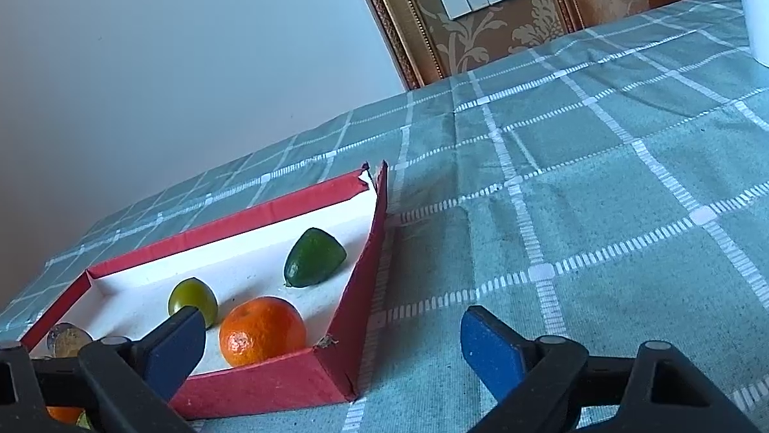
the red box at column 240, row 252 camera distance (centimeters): 39.3
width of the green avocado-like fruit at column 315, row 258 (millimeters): 39
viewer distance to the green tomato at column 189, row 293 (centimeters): 29.8
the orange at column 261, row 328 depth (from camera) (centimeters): 22.7
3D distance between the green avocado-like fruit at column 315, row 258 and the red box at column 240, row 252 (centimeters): 12.0
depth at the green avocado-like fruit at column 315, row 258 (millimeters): 294
